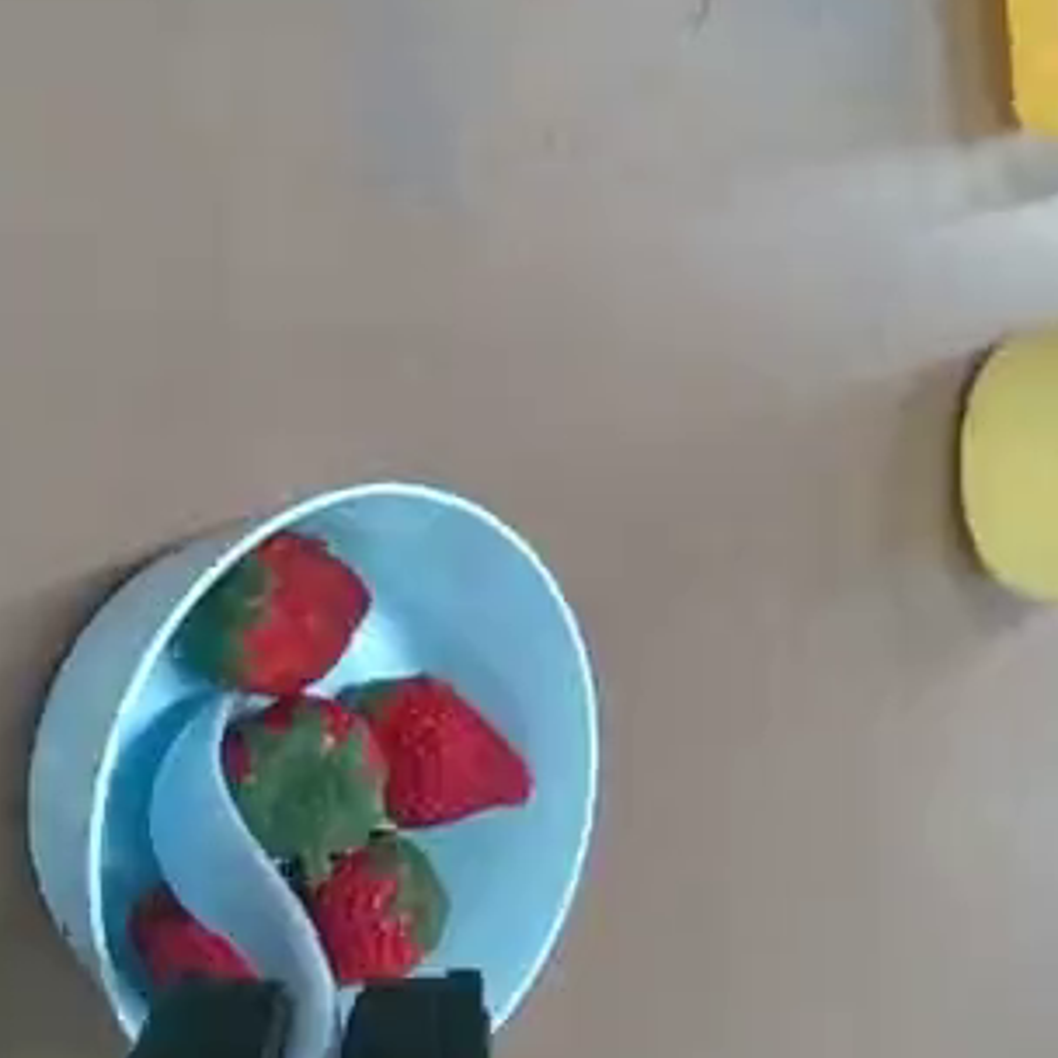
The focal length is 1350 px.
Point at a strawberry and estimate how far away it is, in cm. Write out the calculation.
Position in the image: (454, 767)
Edges: (414, 680), (468, 816)
Apparent size = √((468 − 414)² + (816 − 680)²) = 146 px
True size ≈ 3.0 cm
Depth = focal length × true size / apparent size = 1350 × 3.0 / 146 = 27.7 cm
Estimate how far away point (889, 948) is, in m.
0.489
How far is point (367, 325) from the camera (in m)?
0.298
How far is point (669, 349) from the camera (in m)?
0.374
